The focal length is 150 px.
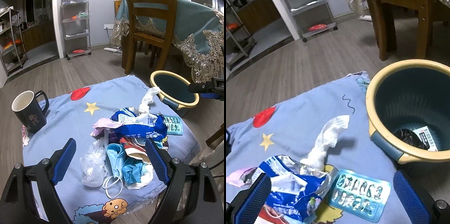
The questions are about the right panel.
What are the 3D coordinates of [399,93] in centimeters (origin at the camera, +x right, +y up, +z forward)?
(16.8, 5.3, 39.6)

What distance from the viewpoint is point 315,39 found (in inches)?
49.61

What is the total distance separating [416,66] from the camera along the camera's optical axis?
1.107 ft

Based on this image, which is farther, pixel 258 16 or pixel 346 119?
pixel 258 16

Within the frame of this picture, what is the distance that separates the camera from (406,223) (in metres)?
0.168

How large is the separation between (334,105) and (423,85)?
0.248m

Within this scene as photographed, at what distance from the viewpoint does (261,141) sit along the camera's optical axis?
1.187 feet

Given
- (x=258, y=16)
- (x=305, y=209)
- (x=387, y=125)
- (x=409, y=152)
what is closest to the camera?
(x=305, y=209)

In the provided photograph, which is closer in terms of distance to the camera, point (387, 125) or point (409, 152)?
point (409, 152)

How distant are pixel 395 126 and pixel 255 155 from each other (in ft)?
1.401

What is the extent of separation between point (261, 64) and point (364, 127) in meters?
1.404

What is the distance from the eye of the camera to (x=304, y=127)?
34.7 cm

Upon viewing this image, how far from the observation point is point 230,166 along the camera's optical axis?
0.342 metres

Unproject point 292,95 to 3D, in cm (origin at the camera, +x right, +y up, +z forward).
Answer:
(-25.4, 9.8, 84.0)

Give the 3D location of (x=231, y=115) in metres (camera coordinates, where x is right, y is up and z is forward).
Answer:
(-0.821, -0.003, 0.982)

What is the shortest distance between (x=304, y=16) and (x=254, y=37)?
6.661 ft

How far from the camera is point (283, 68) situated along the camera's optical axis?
1099mm

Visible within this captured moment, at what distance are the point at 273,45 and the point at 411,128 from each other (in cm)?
172.2

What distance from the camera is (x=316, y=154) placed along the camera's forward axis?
0.261m

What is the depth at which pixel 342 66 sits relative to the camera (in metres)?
0.860

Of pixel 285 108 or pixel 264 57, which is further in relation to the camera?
pixel 264 57

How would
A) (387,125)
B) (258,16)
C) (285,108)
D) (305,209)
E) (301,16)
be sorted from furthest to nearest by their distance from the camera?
1. (258,16)
2. (301,16)
3. (387,125)
4. (285,108)
5. (305,209)

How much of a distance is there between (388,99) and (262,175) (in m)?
0.355
